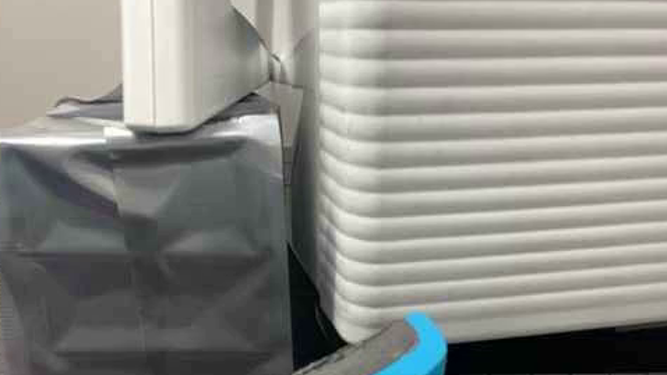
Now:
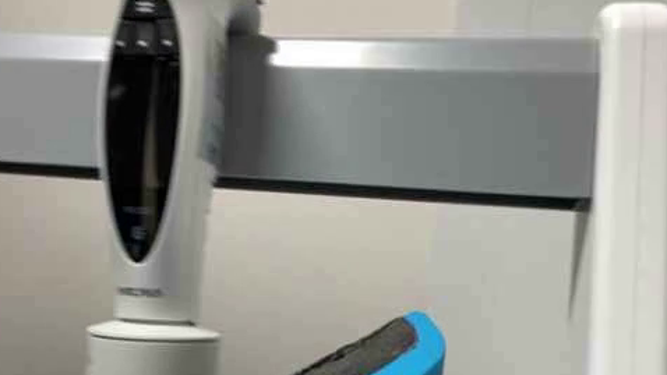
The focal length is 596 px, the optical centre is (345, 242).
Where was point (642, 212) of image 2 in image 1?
out of view
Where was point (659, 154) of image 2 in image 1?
out of view
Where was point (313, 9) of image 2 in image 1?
out of view
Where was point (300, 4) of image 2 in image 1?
out of view
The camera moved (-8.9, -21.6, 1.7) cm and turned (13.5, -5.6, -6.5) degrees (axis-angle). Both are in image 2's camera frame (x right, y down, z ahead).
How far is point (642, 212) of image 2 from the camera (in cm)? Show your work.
In image 1: out of view, so can't triangulate
Estimated depth ≈ 16.2 cm
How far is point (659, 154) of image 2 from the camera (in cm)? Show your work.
In image 1: out of view, so can't triangulate
Estimated depth ≈ 16.3 cm
